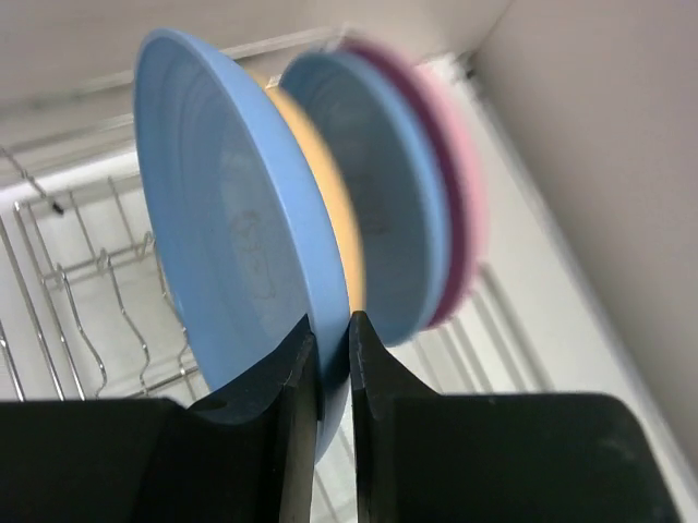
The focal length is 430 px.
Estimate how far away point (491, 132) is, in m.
0.494
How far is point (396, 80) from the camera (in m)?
0.227
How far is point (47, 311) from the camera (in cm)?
33.4
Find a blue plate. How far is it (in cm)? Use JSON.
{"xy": [374, 135], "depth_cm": 23.5}
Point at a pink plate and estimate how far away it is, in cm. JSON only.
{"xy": [428, 97], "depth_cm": 22.0}
